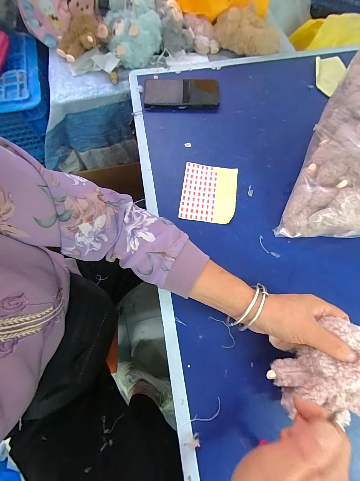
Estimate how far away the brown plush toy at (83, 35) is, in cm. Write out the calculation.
Edges: (57, 51), (105, 24)
Physical size ≈ 13.7 cm
Apparent size = √((105 - 57)² + (51 - 24)²) = 55 px
Focal length ≈ 220 px
Depth = focal length · physical size / apparent size = 220 · 13.7 / 55 = 54.8 cm
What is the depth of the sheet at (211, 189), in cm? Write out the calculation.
Edges: (213, 166), (205, 222)
Physical size ≈ 10.7 cm
Apparent size = √((213 - 205)² + (222 - 166)²) = 57 px
Depth = focal length · physical size / apparent size = 220 · 10.7 / 57 = 41.3 cm
